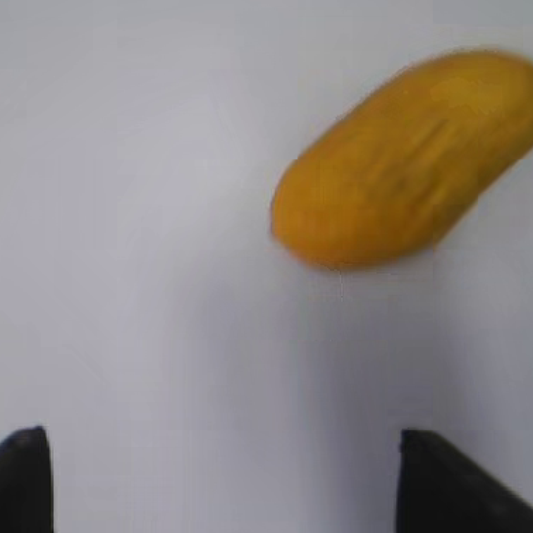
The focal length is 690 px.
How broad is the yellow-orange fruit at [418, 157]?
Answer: approx. 5.3 cm
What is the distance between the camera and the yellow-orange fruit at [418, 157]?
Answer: approx. 23.0 cm
